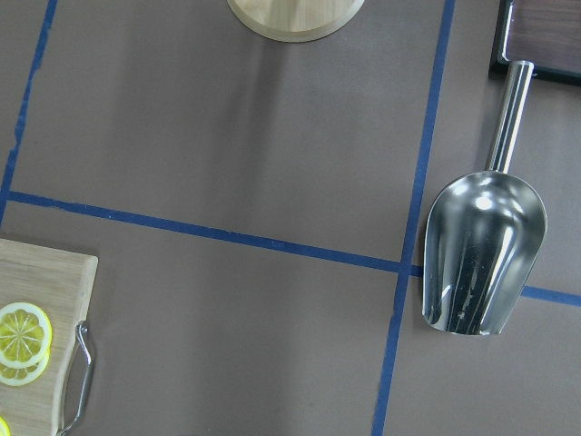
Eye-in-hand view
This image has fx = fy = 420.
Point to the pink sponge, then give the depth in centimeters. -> No pink sponge visible
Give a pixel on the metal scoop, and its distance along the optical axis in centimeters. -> [481, 259], 35.5 cm
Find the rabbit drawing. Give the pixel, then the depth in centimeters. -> Can't see any rabbit drawing
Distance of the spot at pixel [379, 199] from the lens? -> 40.0 cm
